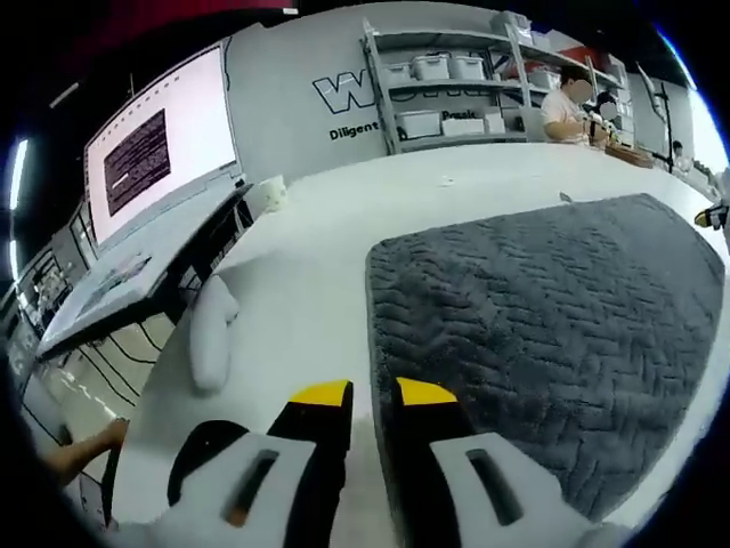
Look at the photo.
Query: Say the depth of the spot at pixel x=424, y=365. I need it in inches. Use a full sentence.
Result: The spot at pixel x=424, y=365 has a depth from the camera of 4.8 inches.
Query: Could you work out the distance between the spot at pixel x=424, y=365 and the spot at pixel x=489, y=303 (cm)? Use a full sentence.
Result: The distance of the spot at pixel x=424, y=365 from the spot at pixel x=489, y=303 is about 6.0 centimetres.
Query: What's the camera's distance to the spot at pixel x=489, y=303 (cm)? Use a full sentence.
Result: The spot at pixel x=489, y=303 appears at a camera distance of 14.2 centimetres.
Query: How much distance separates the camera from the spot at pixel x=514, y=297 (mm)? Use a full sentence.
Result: From the lens, the spot at pixel x=514, y=297 is about 139 millimetres away.
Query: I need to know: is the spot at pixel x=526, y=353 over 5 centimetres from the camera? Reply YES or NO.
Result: YES
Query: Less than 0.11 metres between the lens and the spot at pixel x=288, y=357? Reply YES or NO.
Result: NO
